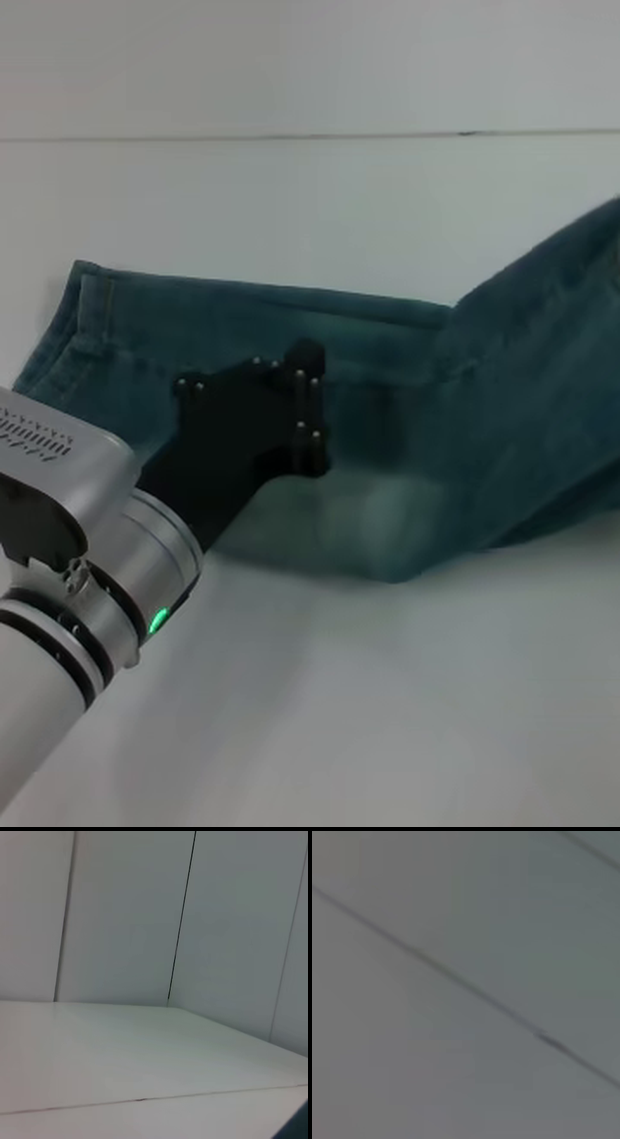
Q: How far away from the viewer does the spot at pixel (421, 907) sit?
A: About 45.0 in.
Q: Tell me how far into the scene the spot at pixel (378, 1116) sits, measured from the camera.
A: About 39.2 in.
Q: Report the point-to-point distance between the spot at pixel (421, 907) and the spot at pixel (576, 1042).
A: About 12.5 in.
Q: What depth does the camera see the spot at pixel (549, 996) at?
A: About 44.6 in.
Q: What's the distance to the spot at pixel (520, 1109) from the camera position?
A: About 41.2 in.
